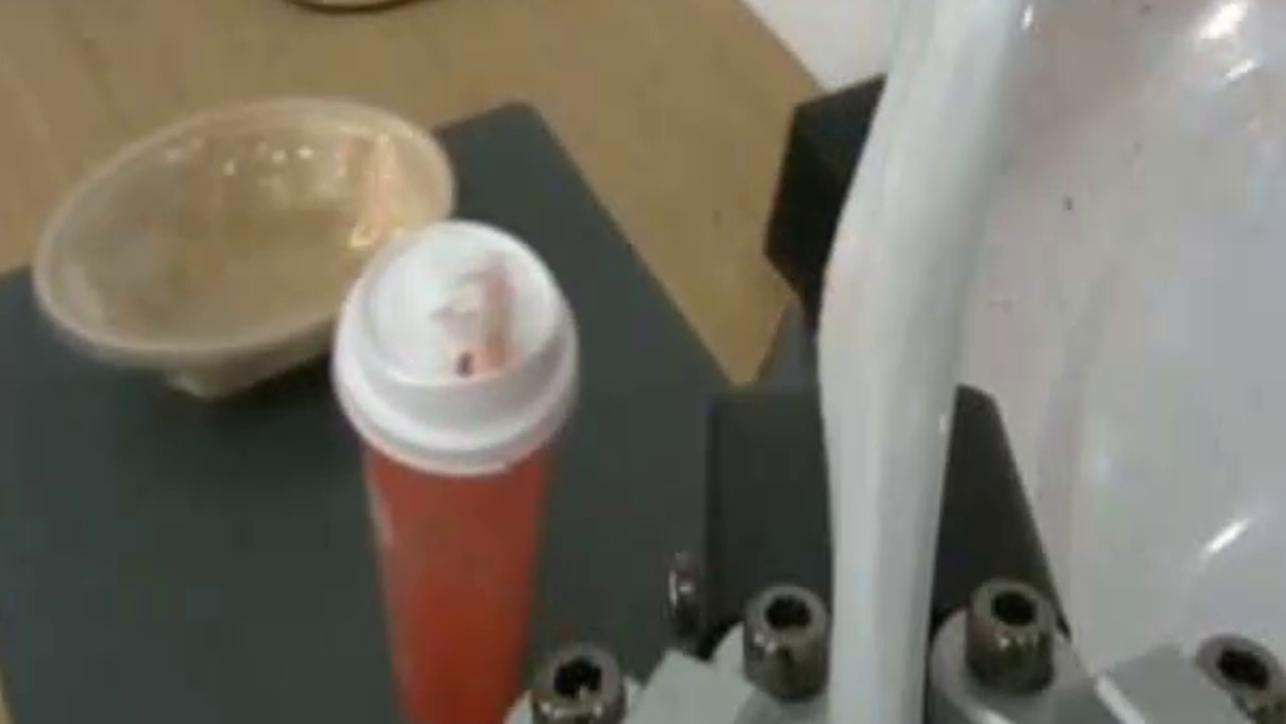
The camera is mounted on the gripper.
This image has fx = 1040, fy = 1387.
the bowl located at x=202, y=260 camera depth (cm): 59
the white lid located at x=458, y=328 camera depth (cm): 36
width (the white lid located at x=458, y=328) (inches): 3
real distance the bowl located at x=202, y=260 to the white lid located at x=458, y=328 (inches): 12
